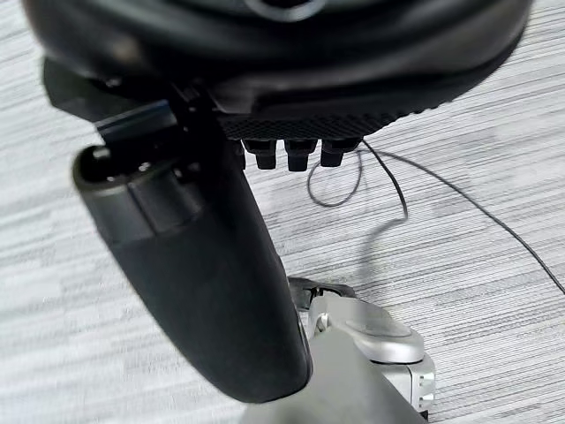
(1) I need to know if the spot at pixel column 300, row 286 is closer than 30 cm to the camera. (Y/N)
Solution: N
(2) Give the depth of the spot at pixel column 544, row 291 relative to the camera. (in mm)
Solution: I'd estimate 586 mm.
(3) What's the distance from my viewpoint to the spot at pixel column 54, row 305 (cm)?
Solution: Approximately 65.0 cm.
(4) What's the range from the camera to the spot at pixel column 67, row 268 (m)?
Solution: It's roughly 0.656 m from the lens.
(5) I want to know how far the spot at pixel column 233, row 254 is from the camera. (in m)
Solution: Estimated at 0.063 m.
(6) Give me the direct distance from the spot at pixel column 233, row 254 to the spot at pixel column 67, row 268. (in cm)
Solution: Estimated: 79.3 cm.
